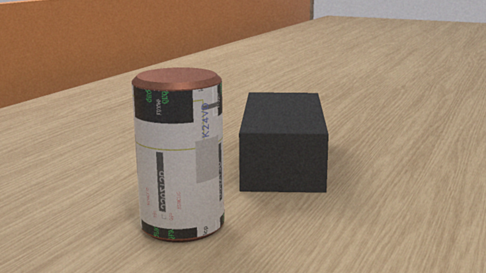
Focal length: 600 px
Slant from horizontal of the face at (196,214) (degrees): 90 degrees
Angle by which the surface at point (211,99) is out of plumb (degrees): 0 degrees
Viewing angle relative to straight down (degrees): 73 degrees
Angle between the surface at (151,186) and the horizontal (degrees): 90 degrees
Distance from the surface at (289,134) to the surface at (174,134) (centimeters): 13.7 centimetres
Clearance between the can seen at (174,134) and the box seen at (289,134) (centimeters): 4.9 centimetres
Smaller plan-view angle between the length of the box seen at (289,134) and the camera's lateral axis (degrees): 86 degrees
